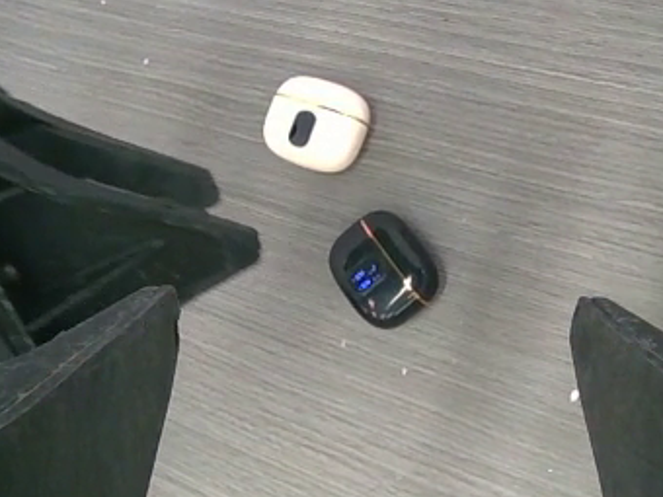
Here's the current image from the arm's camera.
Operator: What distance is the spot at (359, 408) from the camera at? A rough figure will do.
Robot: Looks like 37 cm.
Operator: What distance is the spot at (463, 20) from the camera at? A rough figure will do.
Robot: Looks like 38 cm.
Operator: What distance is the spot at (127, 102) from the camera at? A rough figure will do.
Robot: Looks like 46 cm.
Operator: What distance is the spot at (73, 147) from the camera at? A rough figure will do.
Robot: Looks like 27 cm.
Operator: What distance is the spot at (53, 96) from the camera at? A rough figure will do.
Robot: Looks like 48 cm.
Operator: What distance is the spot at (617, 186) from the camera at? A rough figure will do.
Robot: Looks like 34 cm.
